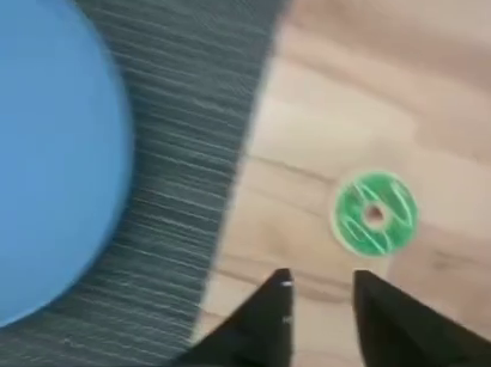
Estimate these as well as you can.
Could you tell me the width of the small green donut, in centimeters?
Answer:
5.0
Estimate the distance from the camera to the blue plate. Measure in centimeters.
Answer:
21.2
